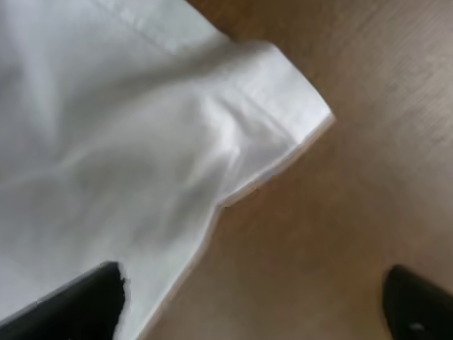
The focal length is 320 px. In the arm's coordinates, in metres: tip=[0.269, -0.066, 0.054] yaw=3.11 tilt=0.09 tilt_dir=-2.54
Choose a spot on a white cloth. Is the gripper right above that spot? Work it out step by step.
White cloth: pixel (120, 118)
Where the gripper would land: (244, 186)
Gap right in the picture ≈ -0.053 m
Gap up in the picture ≈ 0.034 m
Picture right, in the arm's axes = (cos(yaw), sin(yaw)) = (cos(3.11), sin(3.11)) = (-1.000, 0.032)
Picture up, in the arm's axes = (-sin(yaw), cos(yaw)) = (-0.032, -1.000)
Move = gap right × picture right + gap up × picture up = -0.053 × (-1.000, 0.032) + 0.034 × (-0.032, -1.000) = (0.052, -0.036) m
New position = tip + move = (0.269, -0.066) + (0.052, -0.036) = (0.321, -0.102) m
Length of the move = √(0.052² + (-0.036)²) = 0.063 m
Lined up (within 0.02 m)? 0.063 ≥ 0.02, so no
